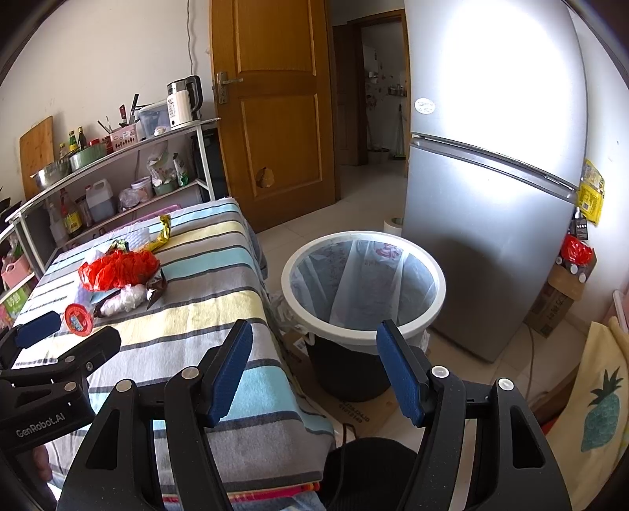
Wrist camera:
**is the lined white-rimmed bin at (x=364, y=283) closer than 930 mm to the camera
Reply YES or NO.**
YES

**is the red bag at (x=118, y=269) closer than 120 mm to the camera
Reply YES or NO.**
NO

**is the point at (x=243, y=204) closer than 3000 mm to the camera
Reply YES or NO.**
YES

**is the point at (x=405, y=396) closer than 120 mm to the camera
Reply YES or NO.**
YES

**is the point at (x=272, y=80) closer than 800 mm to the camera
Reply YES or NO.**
NO

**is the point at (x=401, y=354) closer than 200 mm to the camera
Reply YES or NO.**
YES

